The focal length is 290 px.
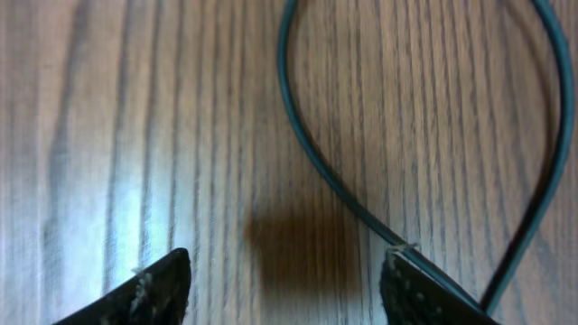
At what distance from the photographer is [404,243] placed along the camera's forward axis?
120 mm

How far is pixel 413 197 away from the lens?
0.121m

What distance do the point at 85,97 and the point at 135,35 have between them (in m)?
0.034

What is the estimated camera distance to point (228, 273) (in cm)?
12.3

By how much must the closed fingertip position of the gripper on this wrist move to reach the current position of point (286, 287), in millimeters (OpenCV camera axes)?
(-1, 18, 27)

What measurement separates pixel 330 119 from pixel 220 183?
2.08 inches

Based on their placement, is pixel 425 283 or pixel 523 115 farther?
pixel 523 115

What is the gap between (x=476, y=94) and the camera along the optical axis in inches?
4.75

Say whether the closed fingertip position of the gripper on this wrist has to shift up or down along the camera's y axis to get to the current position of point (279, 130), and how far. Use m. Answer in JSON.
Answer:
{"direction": "up", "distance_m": 0.047}

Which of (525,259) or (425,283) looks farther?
(525,259)

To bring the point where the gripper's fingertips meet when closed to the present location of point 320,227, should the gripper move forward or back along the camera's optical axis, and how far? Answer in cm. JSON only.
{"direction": "forward", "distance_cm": 2.7}

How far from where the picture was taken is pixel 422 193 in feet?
0.397

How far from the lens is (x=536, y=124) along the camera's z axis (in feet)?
0.393

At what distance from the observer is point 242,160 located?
4.86 inches

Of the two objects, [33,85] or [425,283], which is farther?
[33,85]

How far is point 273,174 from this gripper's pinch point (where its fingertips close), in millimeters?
40

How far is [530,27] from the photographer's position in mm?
120

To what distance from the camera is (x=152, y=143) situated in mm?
124

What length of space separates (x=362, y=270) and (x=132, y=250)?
0.320 feet

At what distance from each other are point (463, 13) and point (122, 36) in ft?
0.475

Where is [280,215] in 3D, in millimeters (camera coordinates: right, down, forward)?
(-4, 22, 122)

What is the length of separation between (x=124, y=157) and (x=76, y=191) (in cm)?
2.6

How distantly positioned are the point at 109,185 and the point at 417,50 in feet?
0.466

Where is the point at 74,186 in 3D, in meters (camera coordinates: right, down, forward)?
(-0.093, 0.010, 0.125)

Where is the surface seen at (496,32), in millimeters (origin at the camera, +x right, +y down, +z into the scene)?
(86, -55, 121)
